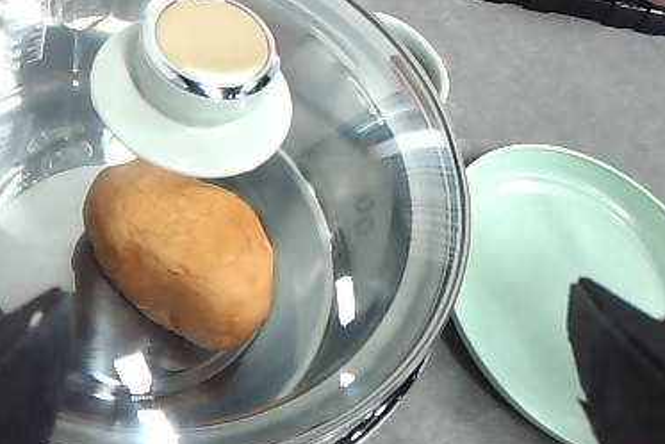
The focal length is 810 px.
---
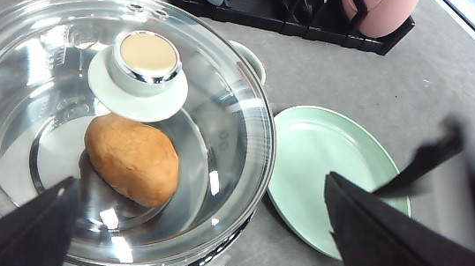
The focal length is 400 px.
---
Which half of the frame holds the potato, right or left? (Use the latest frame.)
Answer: left
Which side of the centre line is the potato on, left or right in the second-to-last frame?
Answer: left
